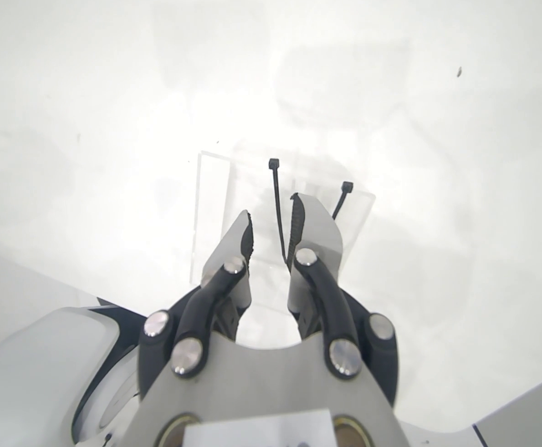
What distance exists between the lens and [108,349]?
0.404m

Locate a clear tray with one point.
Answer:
(212, 200)

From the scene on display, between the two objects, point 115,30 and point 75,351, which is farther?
point 75,351

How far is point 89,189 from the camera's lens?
0.190 meters

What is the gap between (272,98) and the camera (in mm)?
121

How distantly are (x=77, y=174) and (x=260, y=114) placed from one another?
173mm

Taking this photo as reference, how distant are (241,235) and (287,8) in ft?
0.401

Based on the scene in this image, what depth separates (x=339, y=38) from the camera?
0.328ft

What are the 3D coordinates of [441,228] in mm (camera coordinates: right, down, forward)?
(116, 3, 129)

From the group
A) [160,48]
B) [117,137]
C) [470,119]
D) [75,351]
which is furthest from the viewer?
[75,351]

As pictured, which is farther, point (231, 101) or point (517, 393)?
point (517, 393)

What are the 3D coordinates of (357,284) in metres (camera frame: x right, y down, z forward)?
(0.071, 0.049, 0.165)

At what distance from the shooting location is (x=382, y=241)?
0.143m

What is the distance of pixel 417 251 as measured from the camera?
5.53 inches

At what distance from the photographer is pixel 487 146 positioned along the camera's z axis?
0.340ft

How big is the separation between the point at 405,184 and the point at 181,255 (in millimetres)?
192

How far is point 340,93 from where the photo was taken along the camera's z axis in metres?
0.110

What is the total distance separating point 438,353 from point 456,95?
0.204 metres
